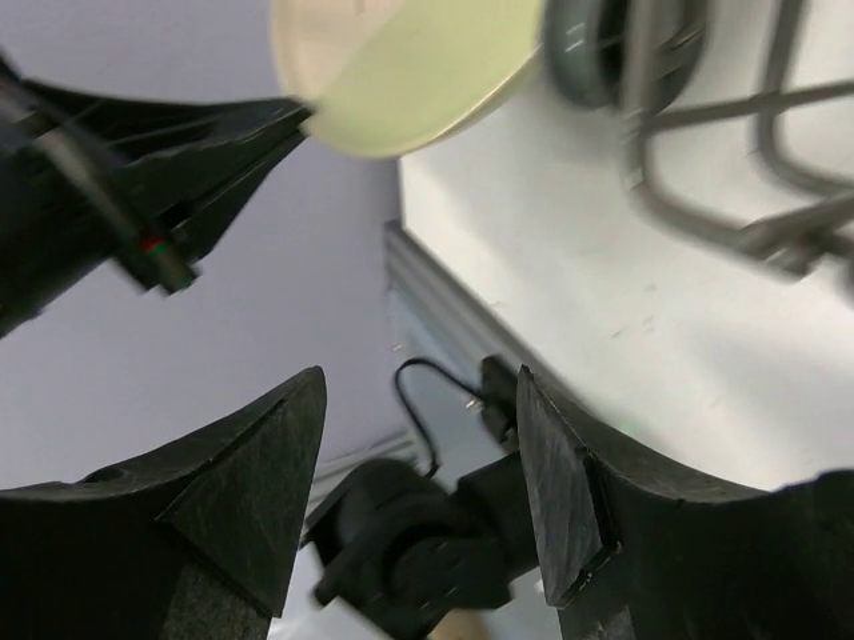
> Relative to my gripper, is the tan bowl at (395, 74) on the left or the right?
left
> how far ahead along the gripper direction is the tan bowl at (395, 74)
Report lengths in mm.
117 millimeters
